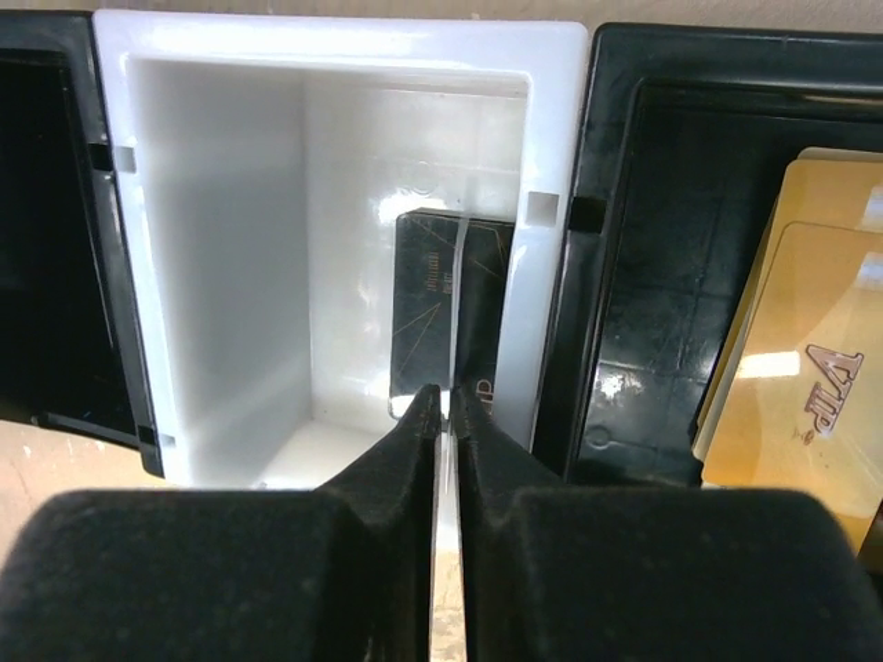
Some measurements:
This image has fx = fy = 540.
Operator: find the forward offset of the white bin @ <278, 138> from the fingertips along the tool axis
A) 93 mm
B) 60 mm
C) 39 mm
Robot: A)
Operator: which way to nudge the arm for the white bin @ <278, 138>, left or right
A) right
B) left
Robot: B)
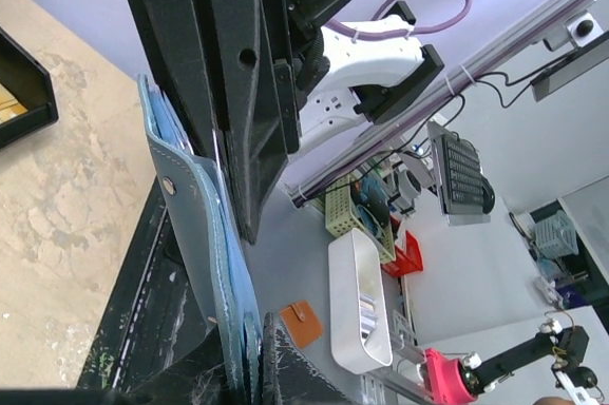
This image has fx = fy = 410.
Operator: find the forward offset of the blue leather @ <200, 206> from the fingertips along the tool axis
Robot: 6 mm
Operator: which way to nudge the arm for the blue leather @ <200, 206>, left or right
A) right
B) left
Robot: B)
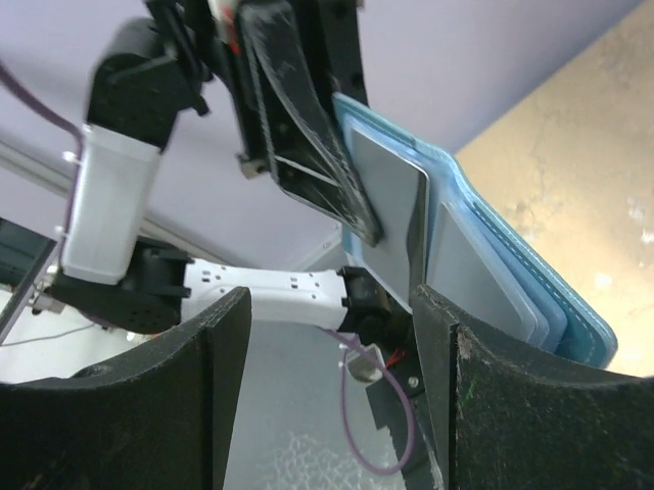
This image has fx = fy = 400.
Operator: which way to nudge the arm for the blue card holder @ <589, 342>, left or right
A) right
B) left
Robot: A)
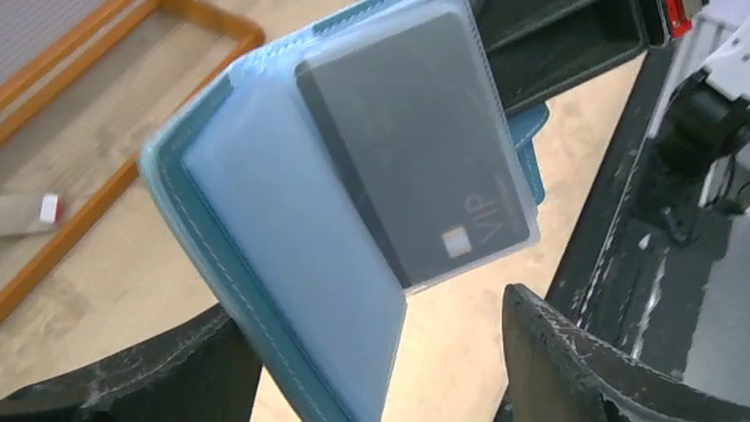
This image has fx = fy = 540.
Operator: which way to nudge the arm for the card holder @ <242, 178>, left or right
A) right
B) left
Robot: B)
